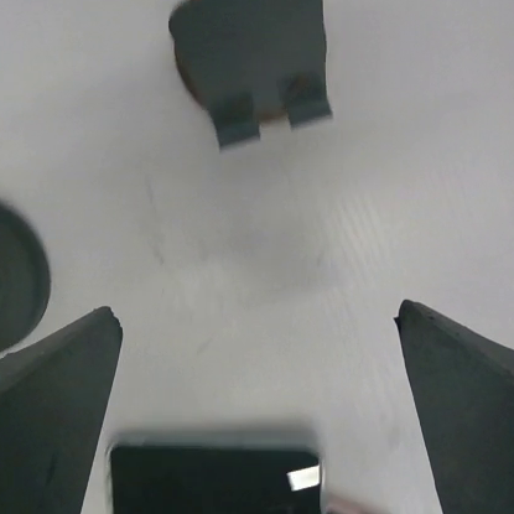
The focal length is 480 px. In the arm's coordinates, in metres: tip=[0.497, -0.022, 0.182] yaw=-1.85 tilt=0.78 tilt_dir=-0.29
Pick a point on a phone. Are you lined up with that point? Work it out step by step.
Phone: at (238, 487)
Spot straight below the gripper: (260, 255)
Gap right in the picture ≈ -0.016 m
Gap up in the picture ≈ -0.157 m
Picture right, in the arm's axes = (cos(yaw), sin(yaw)) = (cos(-1.85), sin(-1.85)) = (-0.276, -0.961)
Picture up, in the arm's axes = (-sin(yaw), cos(yaw)) = (0.961, -0.276)
Move = gap right * picture right + gap up * picture up = -0.016 * (-0.276, -0.961) + (-0.157) * (0.961, -0.276) = (-0.146, 0.059) m
New position = tip + move = (0.497, -0.022) + (-0.146, 0.059) = (0.351, 0.037) m
Length of the move = sqrt((-0.146)^2 + 0.059^2) = 0.157 m
Lined up (within 0.02 m)? 0.157 >= 0.02, so no
